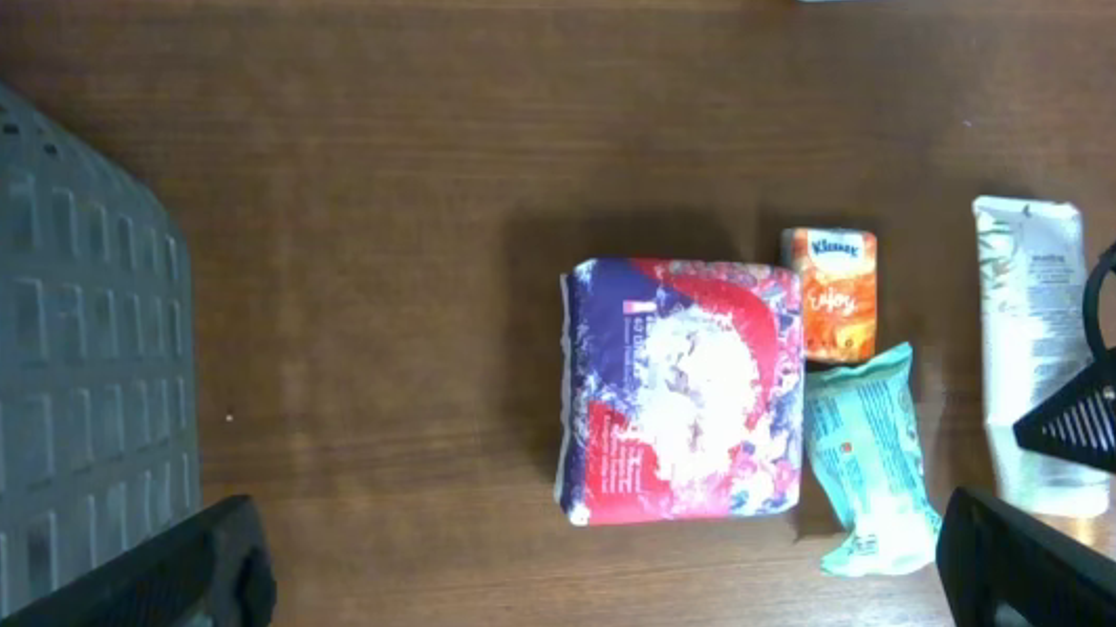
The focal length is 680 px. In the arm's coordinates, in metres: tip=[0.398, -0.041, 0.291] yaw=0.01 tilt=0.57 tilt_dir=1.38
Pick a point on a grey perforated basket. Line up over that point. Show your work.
Grey perforated basket: at (68, 468)
Going straight down, the gripper lands at: (540, 401)
Gap right in the picture ≈ -0.167 m
Gap up in the picture ≈ -0.015 m
Picture right, in the arm's axes = (cos(yaw), sin(yaw)) = (cos(0.01), sin(0.01)) = (1.000, 0.010)
Picture up, in the arm's axes = (-sin(yaw), cos(yaw)) = (-0.010, 1.000)
Move = gap right × picture right + gap up × picture up = -0.167 × (1.000, 0.010) + (-0.015) × (-0.010, 1.000) = (-0.167, -0.017) m
Target = tip + move = (0.398, -0.041) + (-0.167, -0.017) = (0.231, -0.058) m
Length of the move = √((-0.167)² + (-0.017)²) = 0.168 m
Lined up before moving (within 0.02 m)? 0.168 ≥ 0.02, so no
